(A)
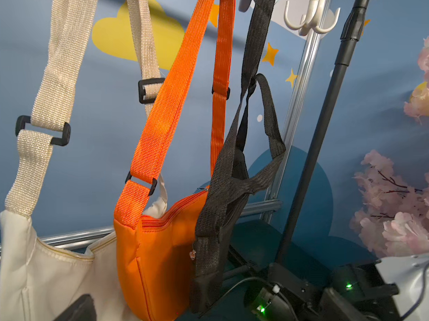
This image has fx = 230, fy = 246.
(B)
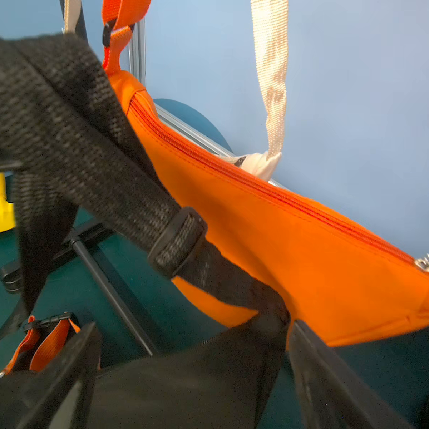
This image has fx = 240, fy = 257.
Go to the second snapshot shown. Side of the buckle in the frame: left.
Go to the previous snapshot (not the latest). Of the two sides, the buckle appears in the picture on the left.
